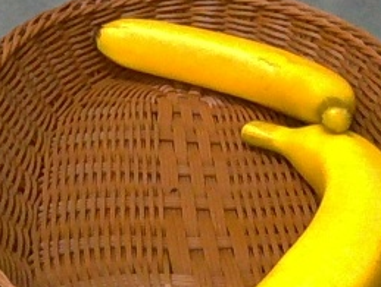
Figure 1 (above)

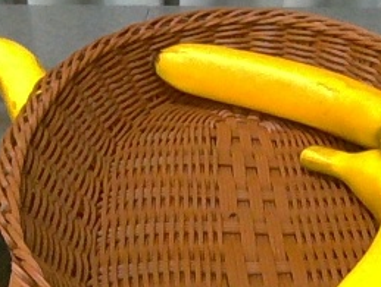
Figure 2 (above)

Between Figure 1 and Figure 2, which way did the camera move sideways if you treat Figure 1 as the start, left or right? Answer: left
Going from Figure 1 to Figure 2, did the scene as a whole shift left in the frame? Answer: no
